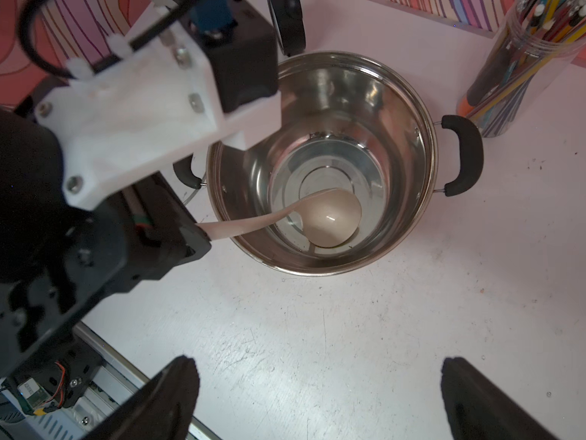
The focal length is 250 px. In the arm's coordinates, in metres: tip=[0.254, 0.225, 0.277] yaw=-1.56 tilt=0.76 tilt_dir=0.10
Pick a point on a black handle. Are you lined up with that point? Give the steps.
Black handle: pixel (461, 125)
Where the gripper would land if lowered vertically: (342, 327)
Offset right in the picture ≈ 0.134 m
Offset up in the picture ≈ 0.199 m
Picture right, in the arm's axes = (cos(yaw), sin(yaw)) = (cos(-1.56), sin(-1.56)) = (0.011, -1.000)
Picture up, in the arm's axes = (-sin(yaw), cos(yaw)) = (1.000, 0.011)
Move = offset right × picture right + offset up × picture up = 0.134 × (0.011, -1.000) + 0.199 × (1.000, 0.011) = (0.200, -0.132) m
New position = tip + move = (0.254, 0.225) + (0.200, -0.132) = (0.454, 0.093) m
Distance to move = √(0.200² + (-0.132)²) = 0.240 m
Lined up (within 0.02 m)? 0.240 ≥ 0.02, so no
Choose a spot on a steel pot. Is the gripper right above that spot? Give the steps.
Steel pot: pixel (355, 141)
Where the gripper would land if lowered vertically: (342, 327)
Offset right in the picture ≈ 0.025 m
Offset up in the picture ≈ 0.264 m
Picture right, in the arm's axes = (cos(yaw), sin(yaw)) = (cos(-1.56), sin(-1.56)) = (0.011, -1.000)
Picture up, in the arm's axes = (-sin(yaw), cos(yaw)) = (1.000, 0.011)
Move = offset right × picture right + offset up × picture up = 0.025 × (0.011, -1.000) + 0.264 × (1.000, 0.011) = (0.264, -0.022) m
New position = tip + move = (0.254, 0.225) + (0.264, -0.022) = (0.518, 0.203) m
Distance to move = √(0.264² + (-0.022)²) = 0.265 m
Lined up (within 0.02 m)? 0.265 ≥ 0.02, so no
